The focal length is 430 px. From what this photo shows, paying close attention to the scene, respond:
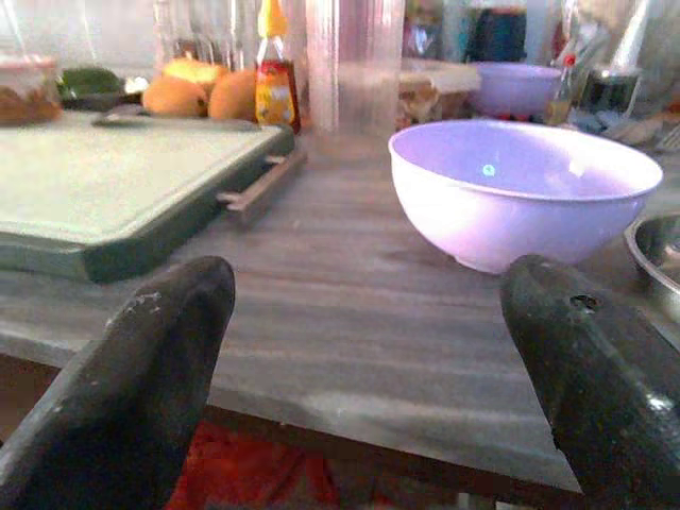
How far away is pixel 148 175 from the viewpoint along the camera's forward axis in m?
0.32

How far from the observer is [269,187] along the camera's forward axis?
12.89 inches

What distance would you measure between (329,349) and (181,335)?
5.04 inches

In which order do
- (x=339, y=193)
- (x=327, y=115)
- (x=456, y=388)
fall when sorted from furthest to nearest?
(x=327, y=115) → (x=339, y=193) → (x=456, y=388)

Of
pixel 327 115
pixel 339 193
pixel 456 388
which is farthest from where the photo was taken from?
pixel 327 115

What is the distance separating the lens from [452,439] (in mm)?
155

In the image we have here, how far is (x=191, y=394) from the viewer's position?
0.243ft

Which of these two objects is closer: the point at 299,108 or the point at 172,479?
the point at 172,479

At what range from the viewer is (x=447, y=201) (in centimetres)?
20.8

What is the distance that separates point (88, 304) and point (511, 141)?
27.4cm

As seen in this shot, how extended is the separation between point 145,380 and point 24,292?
21.0 cm

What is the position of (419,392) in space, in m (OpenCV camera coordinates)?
(0.030, 0.055, 0.172)

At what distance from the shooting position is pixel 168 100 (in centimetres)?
50.9

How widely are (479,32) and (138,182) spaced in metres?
0.57

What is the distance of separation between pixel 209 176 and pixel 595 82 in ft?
1.67

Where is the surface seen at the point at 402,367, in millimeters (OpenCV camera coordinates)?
(25, 48, 184)

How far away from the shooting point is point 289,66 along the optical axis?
18.71 inches

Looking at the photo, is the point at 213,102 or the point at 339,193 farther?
the point at 213,102

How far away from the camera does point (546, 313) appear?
0.08m

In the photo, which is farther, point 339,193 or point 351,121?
point 351,121

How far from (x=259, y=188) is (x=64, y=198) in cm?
12.6

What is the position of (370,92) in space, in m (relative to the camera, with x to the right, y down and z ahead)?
(0.029, -0.174, 0.465)

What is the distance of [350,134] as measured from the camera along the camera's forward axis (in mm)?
484
